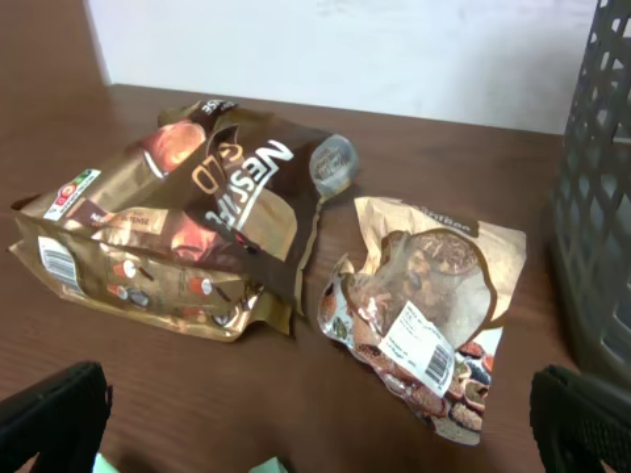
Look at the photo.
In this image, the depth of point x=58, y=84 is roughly 61.0 cm.
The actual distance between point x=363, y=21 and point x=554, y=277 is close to 38.5 cm.
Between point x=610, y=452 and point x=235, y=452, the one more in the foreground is point x=610, y=452.
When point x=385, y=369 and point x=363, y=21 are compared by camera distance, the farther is point x=363, y=21.
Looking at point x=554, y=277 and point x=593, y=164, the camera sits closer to point x=593, y=164.
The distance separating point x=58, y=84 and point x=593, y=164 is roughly 66.6 cm.
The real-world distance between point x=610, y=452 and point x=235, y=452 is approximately 21.1 cm.
